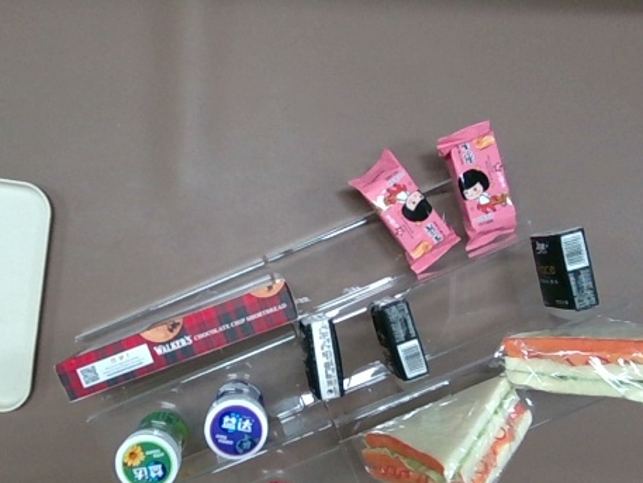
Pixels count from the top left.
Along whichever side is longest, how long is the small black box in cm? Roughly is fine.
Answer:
Maybe 7 cm.
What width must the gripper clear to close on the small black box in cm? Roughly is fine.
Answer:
About 5 cm across.
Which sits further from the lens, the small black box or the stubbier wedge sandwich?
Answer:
The small black box is further.
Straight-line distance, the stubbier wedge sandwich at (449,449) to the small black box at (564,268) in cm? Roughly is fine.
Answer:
roughly 22 cm
